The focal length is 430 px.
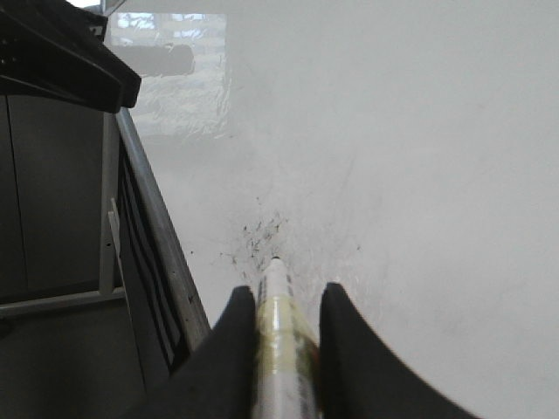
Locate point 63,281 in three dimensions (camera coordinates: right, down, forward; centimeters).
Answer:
(-56.3, 20.7, 110.3)

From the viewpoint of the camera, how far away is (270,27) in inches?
18.03

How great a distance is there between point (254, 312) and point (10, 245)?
3.526 feet

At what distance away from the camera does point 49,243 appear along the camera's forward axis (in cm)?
101.4

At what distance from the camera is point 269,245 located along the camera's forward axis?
0.33 meters

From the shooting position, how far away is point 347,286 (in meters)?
0.28

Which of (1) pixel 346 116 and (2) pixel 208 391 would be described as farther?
(1) pixel 346 116

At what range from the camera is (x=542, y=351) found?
20.8cm

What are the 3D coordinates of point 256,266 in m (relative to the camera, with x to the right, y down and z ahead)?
(-0.020, 0.050, 0.324)

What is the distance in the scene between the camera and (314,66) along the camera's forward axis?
395mm

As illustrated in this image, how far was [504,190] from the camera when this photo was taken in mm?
254

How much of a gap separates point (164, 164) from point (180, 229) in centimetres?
9.2

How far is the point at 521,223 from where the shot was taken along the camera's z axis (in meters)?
0.24

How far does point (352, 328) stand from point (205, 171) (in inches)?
13.23

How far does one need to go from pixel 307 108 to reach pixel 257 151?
59 mm

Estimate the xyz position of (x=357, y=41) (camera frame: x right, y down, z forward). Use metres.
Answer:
(0.065, -0.139, 0.377)

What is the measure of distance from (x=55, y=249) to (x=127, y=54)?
62.4 cm

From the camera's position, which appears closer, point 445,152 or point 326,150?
point 445,152

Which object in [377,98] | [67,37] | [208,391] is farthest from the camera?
[377,98]

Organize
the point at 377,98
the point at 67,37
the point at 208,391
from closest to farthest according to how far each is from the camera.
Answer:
the point at 208,391, the point at 67,37, the point at 377,98

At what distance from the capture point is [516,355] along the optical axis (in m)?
0.21

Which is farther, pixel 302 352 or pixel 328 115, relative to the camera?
pixel 328 115

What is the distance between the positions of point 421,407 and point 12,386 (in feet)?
4.11
